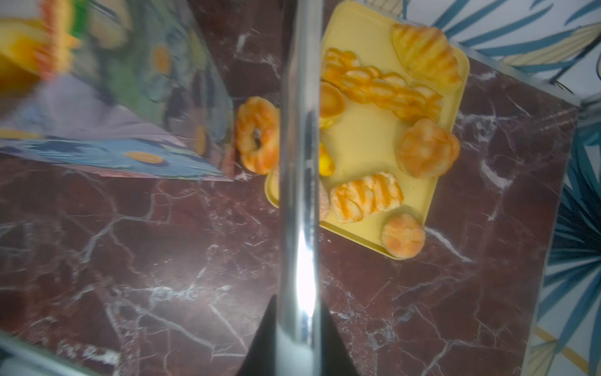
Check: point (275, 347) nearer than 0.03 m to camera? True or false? False
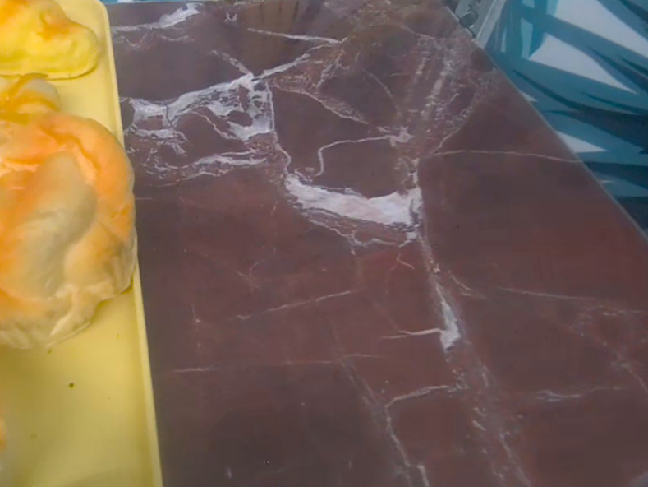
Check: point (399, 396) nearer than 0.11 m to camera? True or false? False
